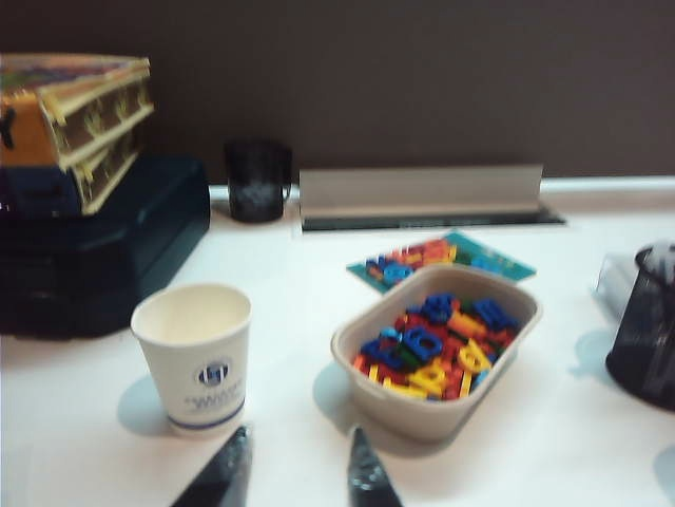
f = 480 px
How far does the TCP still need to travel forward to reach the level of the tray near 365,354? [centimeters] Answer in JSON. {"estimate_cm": 22.0}
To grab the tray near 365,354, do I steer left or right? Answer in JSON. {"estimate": "right"}
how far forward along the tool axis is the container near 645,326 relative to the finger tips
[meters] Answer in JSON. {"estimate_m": 0.227}
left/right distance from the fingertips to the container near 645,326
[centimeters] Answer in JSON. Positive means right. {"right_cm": 23.2}
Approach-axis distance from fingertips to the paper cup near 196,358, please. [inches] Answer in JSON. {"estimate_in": 6.2}
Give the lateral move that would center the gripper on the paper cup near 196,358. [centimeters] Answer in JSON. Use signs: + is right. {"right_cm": -8.2}
